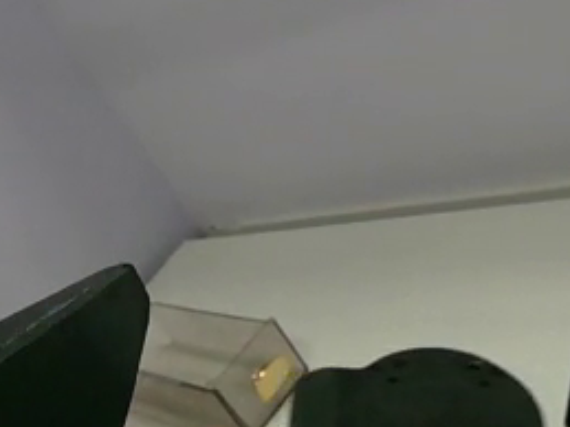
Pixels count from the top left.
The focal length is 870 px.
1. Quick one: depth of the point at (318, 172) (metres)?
It's about 1.006 metres away.
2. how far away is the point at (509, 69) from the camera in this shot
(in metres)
0.778 metres, roughly.
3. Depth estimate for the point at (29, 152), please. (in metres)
The camera is 1.023 metres from the point at (29, 152).
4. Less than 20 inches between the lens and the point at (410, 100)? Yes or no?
No
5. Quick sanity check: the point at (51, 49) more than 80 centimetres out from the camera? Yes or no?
Yes
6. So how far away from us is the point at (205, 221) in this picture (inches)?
46.3 inches.
